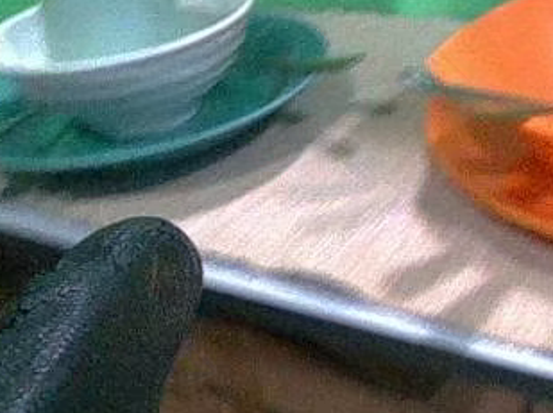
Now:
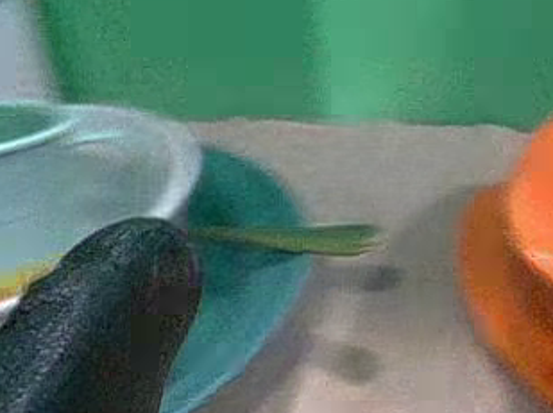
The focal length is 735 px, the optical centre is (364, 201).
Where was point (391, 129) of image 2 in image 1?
[439, 22]
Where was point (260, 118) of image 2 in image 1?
[346, 10]
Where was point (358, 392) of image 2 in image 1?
[333, 164]
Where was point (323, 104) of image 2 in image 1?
[391, 0]
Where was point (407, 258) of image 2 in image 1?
[404, 98]
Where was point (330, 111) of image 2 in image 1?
[396, 7]
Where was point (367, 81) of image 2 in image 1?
out of view
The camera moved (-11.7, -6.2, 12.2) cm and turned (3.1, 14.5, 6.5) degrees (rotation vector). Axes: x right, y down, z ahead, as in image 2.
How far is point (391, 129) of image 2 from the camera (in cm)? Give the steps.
Match in image 1: (439, 22)
Lens distortion: small
Corrected for the turn = (439, 22) rotated by (-3.1, -14.5, -6.5) degrees = (234, 66)
Disparity in x = 234 - 391 = -157 px
Pixels from centre = 234 - 364 = -130 px
Depth = (focal length * move right - pixels from centre * move ahead) / disparity = (735 * (-11.7) - (-130) * 12.2) / (-157) = (-8599.5 - (-1586)) / (-157) = -7013.5 / (-157) = 44.7 cm
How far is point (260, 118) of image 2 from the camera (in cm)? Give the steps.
Match in image 1: (346, 10)
Lens distortion: small
Corrected for the turn = (346, 10) rotated by (-3.1, -14.5, -6.5) degrees = (136, 59)
Disparity in x = 136 - 260 = -124 px
Pixels from centre = 136 - 364 = -228 px
Depth = (focal length * move right - pixels from centre * move ahead) / disparity = (735 * (-11.7) - (-228) * 12.2) / (-124) = (-8599.5 - (-2781.6)) / (-124) = -5817.9 / (-124) = 46.9 cm
